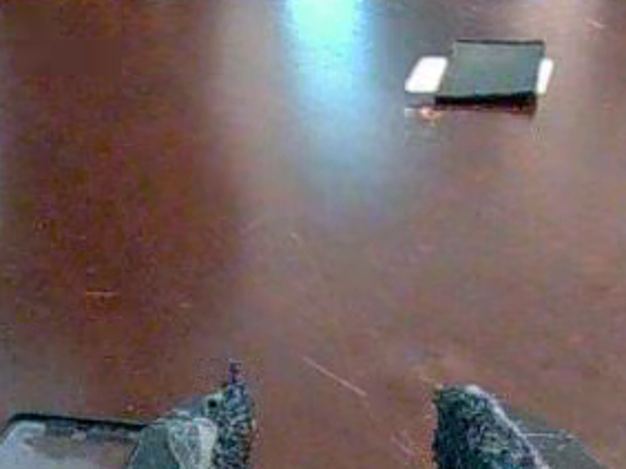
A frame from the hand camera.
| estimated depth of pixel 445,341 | 12.4 in |
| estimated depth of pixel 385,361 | 12.2 in |
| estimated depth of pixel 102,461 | 10.9 in |
